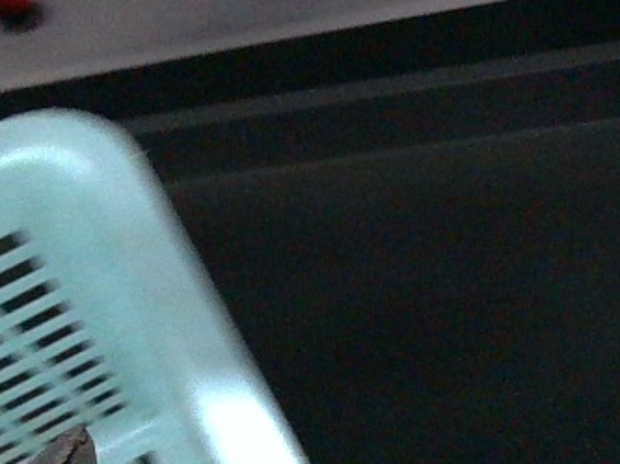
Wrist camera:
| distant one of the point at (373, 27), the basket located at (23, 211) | The point at (373, 27) |
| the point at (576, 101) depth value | 27.2in |
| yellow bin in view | False |
